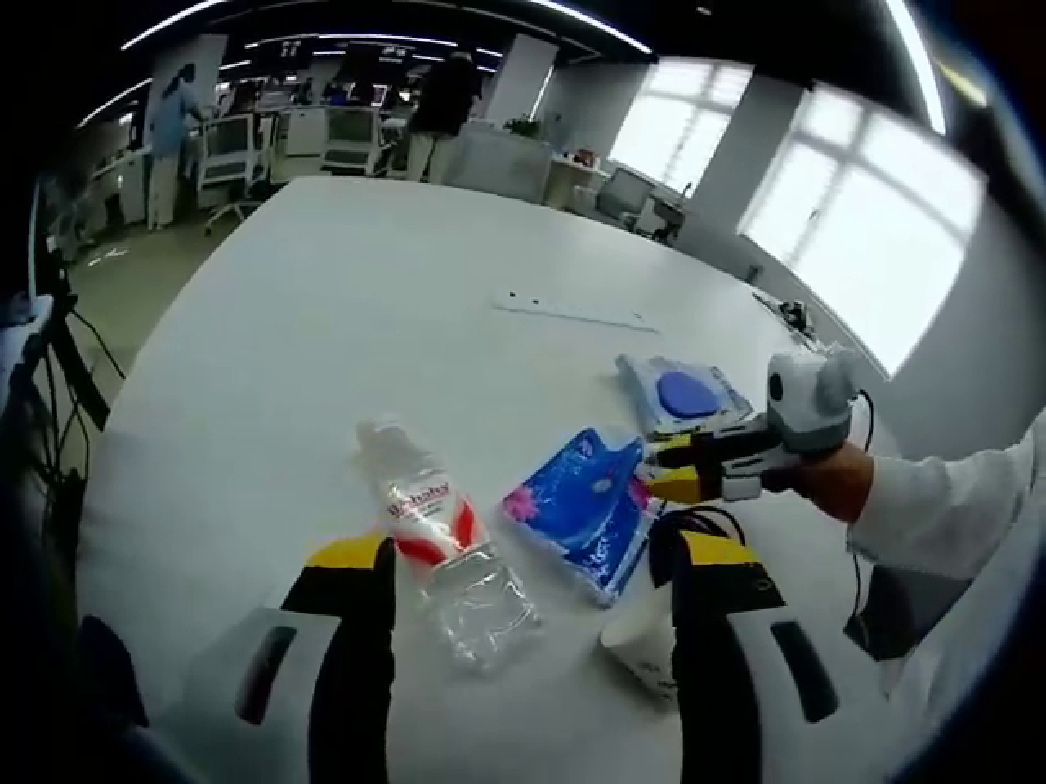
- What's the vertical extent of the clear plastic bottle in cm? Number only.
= 5.6
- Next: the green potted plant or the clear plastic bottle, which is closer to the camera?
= clear plastic bottle
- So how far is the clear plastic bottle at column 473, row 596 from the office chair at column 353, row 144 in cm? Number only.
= 273.3
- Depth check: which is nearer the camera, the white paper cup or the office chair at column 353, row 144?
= white paper cup
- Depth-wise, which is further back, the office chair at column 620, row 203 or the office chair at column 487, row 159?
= office chair at column 620, row 203
